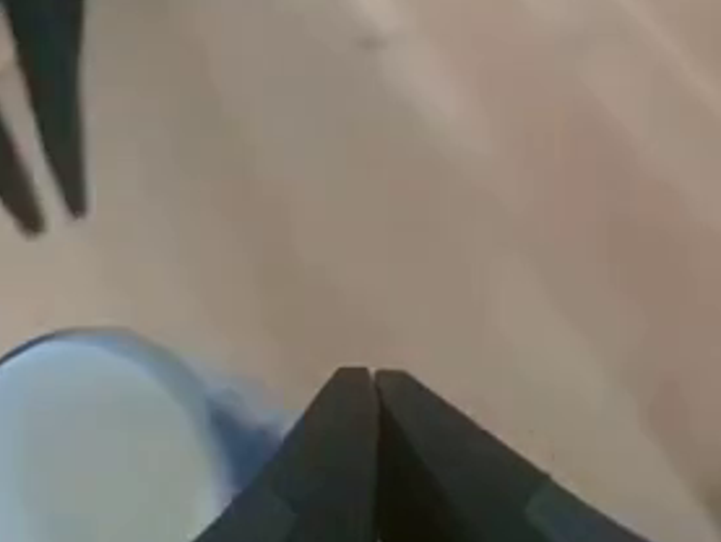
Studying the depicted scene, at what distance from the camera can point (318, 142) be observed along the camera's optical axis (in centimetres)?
47.4

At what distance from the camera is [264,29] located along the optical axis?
1.676ft

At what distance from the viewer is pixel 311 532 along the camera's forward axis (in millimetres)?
65

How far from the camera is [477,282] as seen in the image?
0.42 m

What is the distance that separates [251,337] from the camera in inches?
18.04

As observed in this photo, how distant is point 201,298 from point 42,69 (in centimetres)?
28.6

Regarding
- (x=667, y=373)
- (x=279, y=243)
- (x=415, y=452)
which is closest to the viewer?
(x=415, y=452)

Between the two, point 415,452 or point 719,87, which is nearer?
point 415,452

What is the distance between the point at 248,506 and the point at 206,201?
43.7 cm

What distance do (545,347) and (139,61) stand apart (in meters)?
0.32

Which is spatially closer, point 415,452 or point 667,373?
point 415,452

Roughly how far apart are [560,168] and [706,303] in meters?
0.09

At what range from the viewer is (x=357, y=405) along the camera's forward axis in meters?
0.09

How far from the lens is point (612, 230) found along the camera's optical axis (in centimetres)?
39.7

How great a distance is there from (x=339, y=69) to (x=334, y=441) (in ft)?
1.38

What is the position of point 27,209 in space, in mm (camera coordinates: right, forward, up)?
(-85, 211, 16)

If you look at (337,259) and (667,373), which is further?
(337,259)

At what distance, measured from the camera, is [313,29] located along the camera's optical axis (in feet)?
1.63

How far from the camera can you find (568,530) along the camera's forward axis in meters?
0.07

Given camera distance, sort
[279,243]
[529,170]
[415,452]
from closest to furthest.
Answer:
1. [415,452]
2. [529,170]
3. [279,243]

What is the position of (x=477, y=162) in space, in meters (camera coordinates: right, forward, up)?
(0.058, 0.433, 0.054)

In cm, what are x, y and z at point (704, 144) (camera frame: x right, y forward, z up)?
(15.3, 39.3, 5.7)

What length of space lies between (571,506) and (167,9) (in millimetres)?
535
